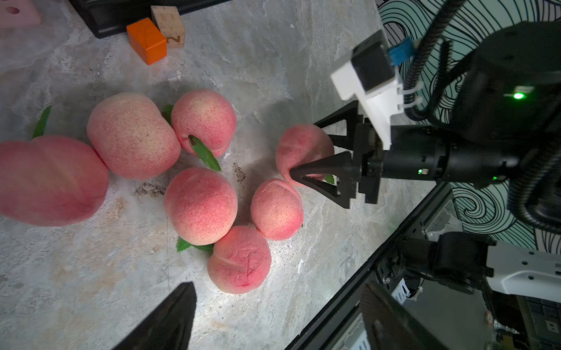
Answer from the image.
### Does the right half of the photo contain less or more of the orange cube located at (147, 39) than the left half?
less

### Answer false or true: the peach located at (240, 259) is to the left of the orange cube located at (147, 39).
false

